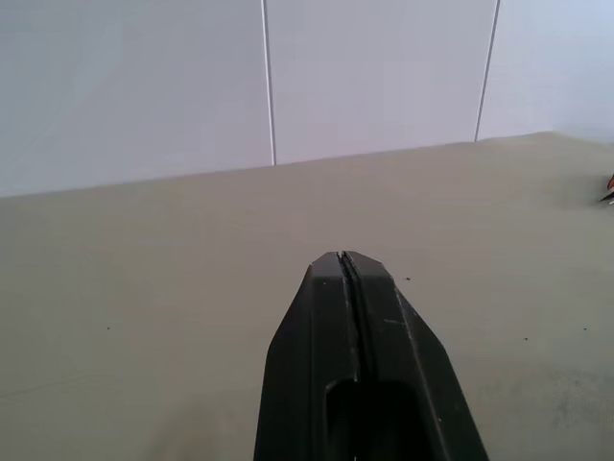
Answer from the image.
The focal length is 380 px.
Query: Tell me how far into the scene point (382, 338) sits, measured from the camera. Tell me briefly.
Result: Point (382, 338) has a depth from the camera of 6.4 cm.
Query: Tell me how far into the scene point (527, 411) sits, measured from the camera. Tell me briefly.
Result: Point (527, 411) has a depth from the camera of 19.0 cm.
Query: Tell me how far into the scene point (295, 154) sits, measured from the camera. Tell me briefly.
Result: Point (295, 154) has a depth from the camera of 61.2 cm.
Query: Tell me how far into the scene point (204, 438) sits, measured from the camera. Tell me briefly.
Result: Point (204, 438) has a depth from the camera of 18.6 cm.
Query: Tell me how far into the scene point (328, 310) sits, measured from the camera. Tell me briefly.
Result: Point (328, 310) has a depth from the camera of 7.0 cm.
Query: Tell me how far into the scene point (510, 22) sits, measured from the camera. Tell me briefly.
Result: Point (510, 22) has a depth from the camera of 64.5 cm.
